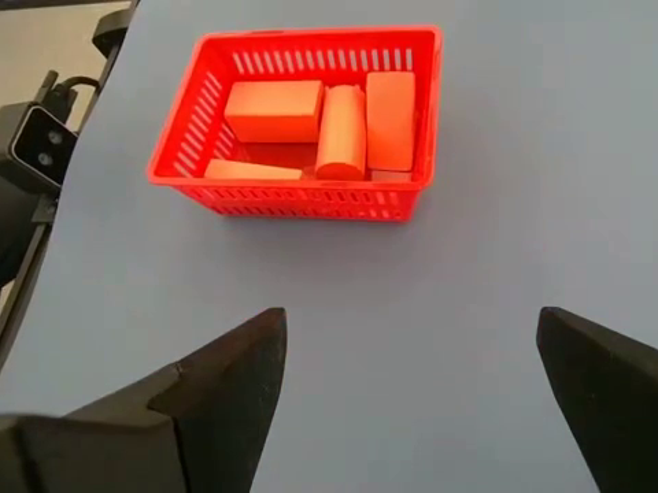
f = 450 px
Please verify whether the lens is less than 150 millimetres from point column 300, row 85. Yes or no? no
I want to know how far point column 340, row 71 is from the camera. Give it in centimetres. ~27.8 centimetres
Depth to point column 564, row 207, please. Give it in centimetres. ~23.9 centimetres
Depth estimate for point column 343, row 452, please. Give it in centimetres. ~21.2 centimetres
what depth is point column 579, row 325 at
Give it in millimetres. ~87 millimetres
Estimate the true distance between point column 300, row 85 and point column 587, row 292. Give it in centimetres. ~20.1 centimetres
